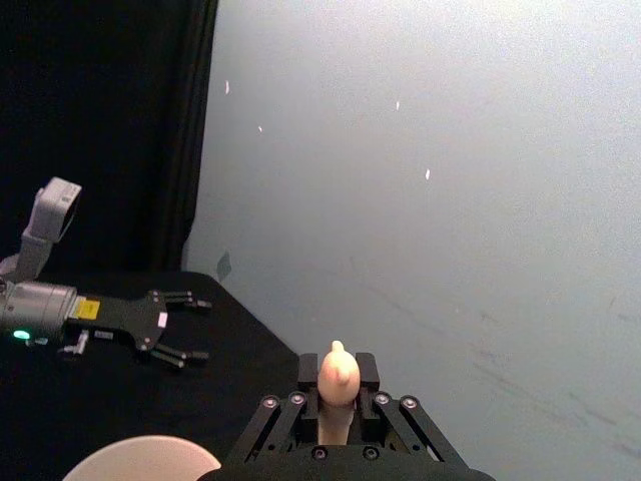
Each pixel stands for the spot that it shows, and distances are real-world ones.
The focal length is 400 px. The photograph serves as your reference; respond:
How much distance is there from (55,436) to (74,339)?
115 mm

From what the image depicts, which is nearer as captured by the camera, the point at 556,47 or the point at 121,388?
the point at 556,47

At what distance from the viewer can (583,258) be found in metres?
0.377

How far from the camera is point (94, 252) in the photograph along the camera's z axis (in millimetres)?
983

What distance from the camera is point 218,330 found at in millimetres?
725

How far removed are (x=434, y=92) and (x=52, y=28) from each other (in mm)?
796

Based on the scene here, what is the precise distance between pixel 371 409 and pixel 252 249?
2.363 feet

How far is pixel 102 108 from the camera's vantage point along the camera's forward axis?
0.901 meters

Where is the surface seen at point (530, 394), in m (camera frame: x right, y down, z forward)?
(0.223, 0.162, 0.412)

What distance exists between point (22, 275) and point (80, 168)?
639mm

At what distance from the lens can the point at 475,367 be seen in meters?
0.459

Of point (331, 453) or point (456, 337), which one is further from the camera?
point (456, 337)

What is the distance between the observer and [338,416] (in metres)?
0.147

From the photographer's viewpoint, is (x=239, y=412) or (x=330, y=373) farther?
(x=239, y=412)

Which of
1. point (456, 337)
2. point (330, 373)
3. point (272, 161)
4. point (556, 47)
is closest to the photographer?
point (330, 373)

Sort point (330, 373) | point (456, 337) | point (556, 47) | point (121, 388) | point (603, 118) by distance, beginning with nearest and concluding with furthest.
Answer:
1. point (330, 373)
2. point (603, 118)
3. point (556, 47)
4. point (456, 337)
5. point (121, 388)

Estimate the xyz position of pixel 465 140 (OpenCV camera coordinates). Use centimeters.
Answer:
(17.7, -12.1, 47.3)

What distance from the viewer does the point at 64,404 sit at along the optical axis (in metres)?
0.474

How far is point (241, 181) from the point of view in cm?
87.5

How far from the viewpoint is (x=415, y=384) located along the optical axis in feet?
1.711

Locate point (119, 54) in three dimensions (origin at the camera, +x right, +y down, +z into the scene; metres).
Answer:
(-0.453, -0.425, 0.892)

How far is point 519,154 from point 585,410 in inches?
10.36

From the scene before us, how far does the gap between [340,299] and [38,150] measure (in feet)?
2.412
